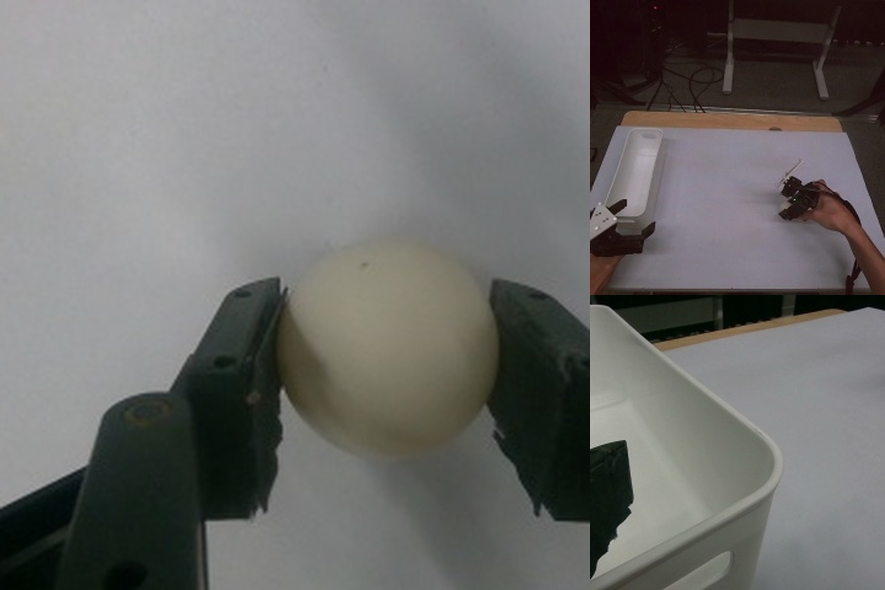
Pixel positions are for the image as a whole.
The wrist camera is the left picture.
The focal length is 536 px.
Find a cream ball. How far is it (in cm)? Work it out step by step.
Location: (389, 345)
Endpoints: (281, 348), (495, 348)
Size in pixels = 495 - 281 = 214 px
True size ~ 3.2 cm
Distance from the camera = focal length * true size / size in pixels = 536 * 3.2 / 214 = 8.0 cm
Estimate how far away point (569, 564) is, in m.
0.138
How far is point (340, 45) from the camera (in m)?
0.134
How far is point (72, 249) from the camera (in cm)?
13.7
